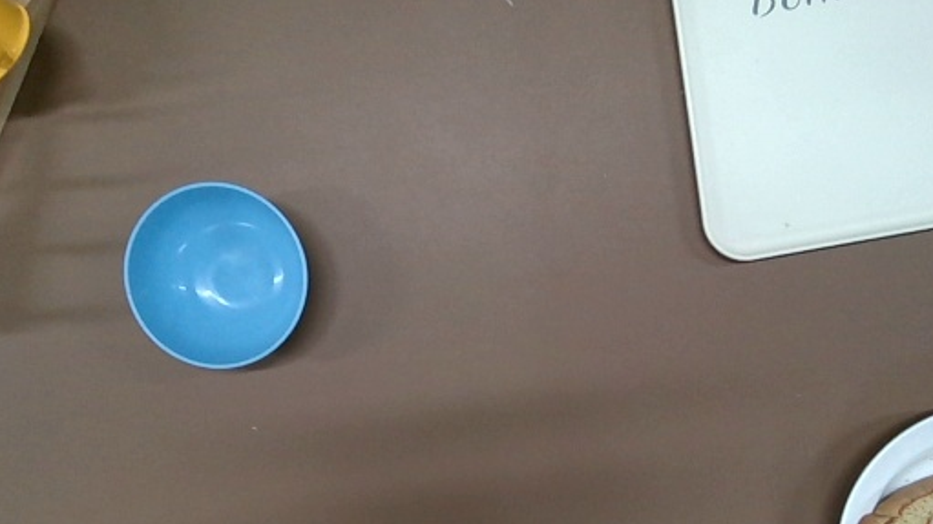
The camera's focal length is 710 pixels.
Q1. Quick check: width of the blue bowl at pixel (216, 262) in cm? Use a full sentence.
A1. To fit around the blue bowl at pixel (216, 262), the fingers should spread 13.0cm.

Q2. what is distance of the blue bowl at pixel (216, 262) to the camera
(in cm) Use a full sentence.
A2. The blue bowl at pixel (216, 262) is at a depth of 54.9cm.

